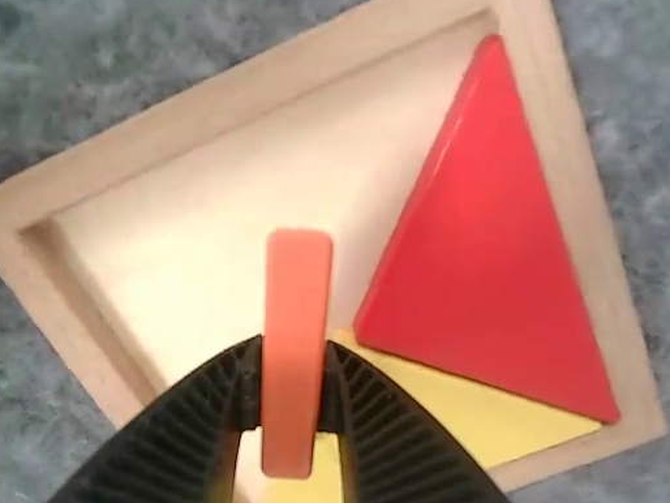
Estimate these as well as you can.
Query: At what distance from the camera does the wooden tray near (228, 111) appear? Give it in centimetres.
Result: Estimated at 12.2 centimetres.
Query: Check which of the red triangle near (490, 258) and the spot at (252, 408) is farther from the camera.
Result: The red triangle near (490, 258), I'd say.
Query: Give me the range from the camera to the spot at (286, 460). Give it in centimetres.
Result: The camera is 11.5 centimetres from the spot at (286, 460).
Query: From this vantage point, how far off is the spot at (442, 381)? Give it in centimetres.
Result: About 14.2 centimetres from the camera.
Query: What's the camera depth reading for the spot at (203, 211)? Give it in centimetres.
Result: 13.0 centimetres.
